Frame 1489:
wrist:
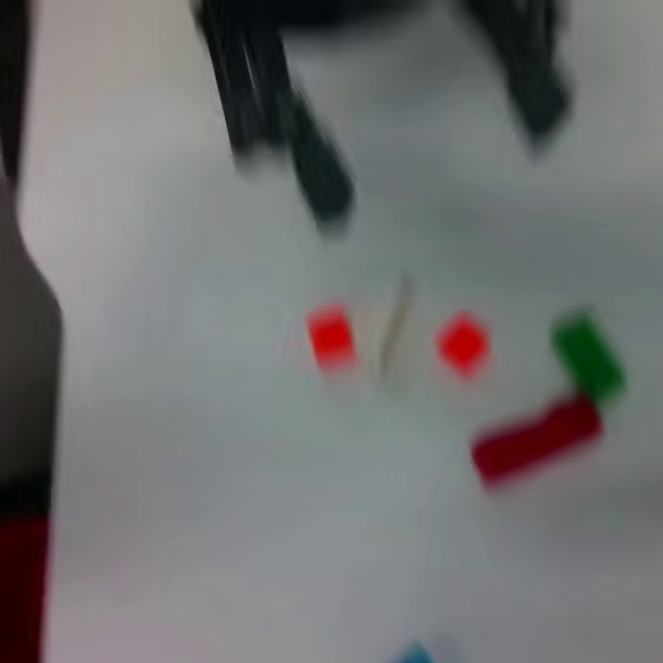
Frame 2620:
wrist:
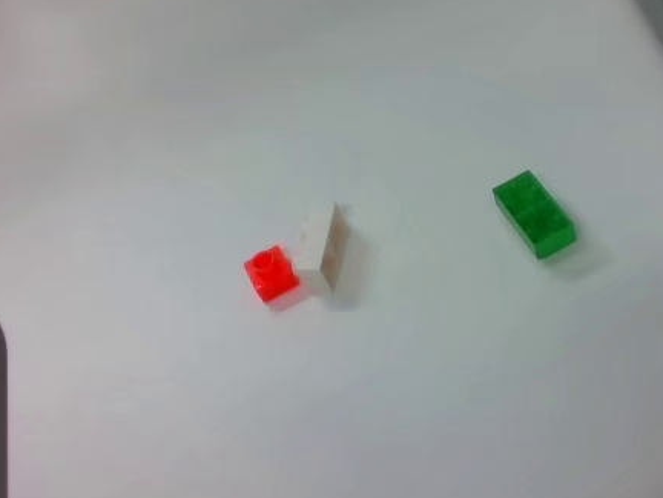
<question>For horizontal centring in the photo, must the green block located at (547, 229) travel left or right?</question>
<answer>left</answer>
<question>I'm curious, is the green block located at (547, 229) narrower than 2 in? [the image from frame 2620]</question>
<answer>yep</answer>
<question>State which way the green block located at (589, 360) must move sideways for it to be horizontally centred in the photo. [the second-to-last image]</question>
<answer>left</answer>
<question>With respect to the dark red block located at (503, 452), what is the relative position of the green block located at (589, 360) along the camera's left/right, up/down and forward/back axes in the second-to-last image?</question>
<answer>1.3 in right, 1.3 in up, 0.4 in forward</answer>
